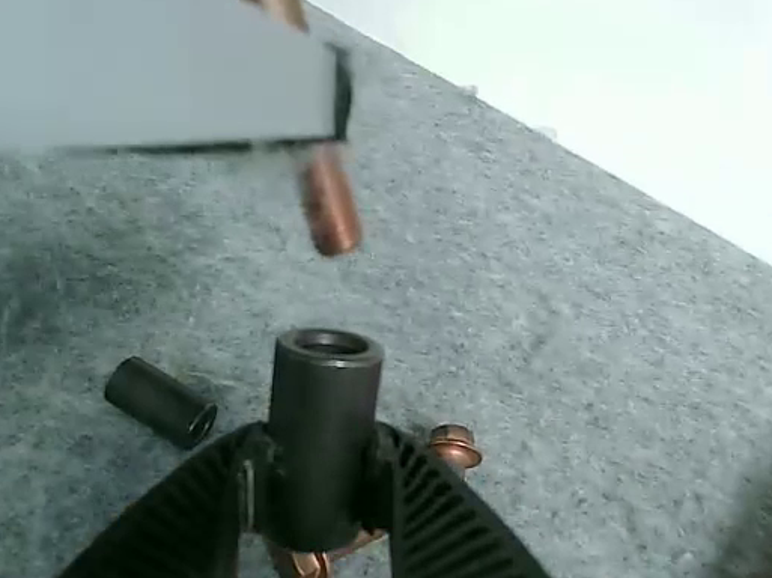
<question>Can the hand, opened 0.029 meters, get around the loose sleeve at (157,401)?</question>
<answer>Yes.</answer>
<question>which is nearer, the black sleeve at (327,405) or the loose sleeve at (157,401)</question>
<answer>The black sleeve.</answer>
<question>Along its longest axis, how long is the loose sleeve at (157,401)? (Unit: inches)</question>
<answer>1.5 inches.</answer>
